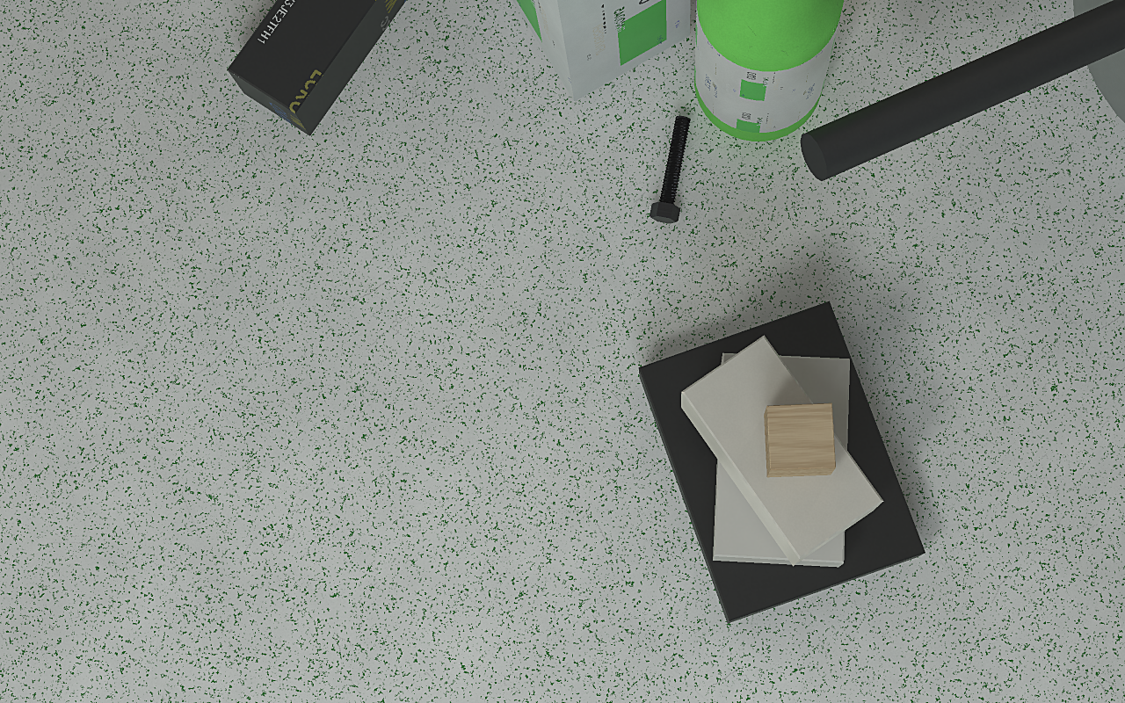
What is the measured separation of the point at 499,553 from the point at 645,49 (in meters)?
0.258

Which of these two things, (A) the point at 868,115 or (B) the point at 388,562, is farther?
(B) the point at 388,562

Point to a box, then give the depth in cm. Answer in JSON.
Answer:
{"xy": [742, 452], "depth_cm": 79.0}

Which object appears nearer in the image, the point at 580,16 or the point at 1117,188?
the point at 580,16

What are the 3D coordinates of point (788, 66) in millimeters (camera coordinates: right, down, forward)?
(99, -125, 814)

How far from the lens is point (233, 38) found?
948 mm

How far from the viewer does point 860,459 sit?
85.9cm

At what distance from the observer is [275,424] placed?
0.910m

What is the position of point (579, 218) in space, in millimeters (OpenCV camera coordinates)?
(9, -66, 920)

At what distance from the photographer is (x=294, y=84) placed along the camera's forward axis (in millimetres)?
901

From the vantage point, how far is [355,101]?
3.077ft

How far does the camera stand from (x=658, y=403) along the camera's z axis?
0.869 meters

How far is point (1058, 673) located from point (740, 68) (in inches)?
12.57

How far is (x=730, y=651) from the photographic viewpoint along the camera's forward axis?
87.7cm

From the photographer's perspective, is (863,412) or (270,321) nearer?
(863,412)

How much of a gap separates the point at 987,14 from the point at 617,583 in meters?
0.338

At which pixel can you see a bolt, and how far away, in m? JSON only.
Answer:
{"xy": [672, 175], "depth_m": 0.910}

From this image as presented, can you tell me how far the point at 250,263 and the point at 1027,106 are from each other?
39.4 cm

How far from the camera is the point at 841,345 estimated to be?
86.9 cm
